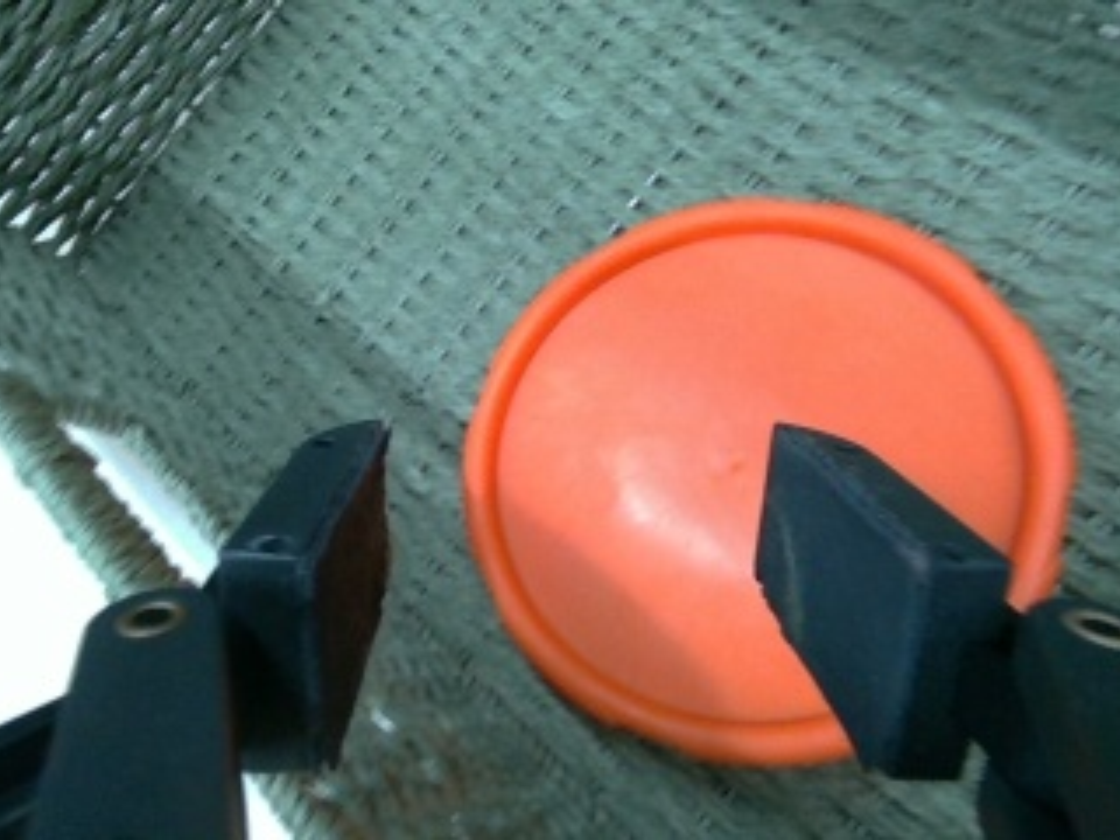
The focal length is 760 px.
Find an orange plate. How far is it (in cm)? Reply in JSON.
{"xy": [761, 313], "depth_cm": 20.6}
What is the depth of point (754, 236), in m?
0.21
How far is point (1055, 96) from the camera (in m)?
0.21
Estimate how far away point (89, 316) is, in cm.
27.9
